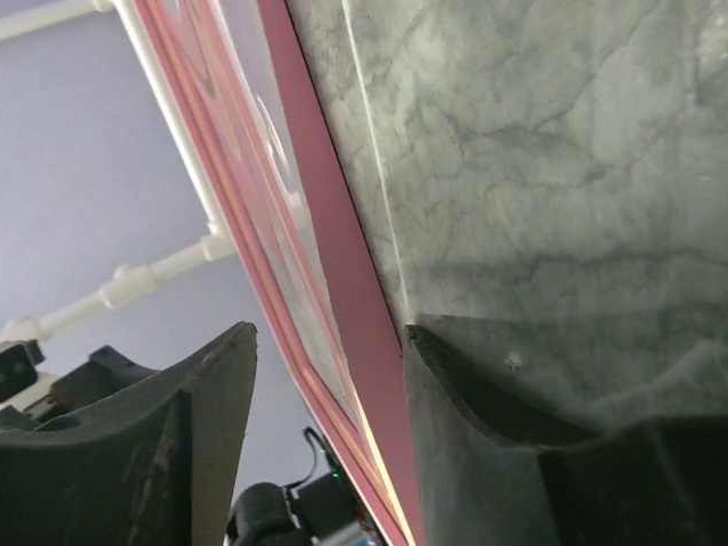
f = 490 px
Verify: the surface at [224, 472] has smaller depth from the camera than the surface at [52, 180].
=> yes
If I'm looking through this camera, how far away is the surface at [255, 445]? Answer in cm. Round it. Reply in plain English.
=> From the lens, the surface at [255, 445] is about 85 cm away.
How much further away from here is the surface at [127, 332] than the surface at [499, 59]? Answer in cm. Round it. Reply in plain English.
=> Measured from the camera, the surface at [127, 332] sits behind the surface at [499, 59] by 69 cm.
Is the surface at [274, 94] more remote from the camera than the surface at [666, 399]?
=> yes
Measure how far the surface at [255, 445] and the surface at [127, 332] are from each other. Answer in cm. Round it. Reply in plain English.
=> distance from the surface at [255, 445] to the surface at [127, 332] is roughly 29 cm
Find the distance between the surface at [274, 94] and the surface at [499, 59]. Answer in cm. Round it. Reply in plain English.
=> From the surface at [274, 94] to the surface at [499, 59] it is 9 cm.
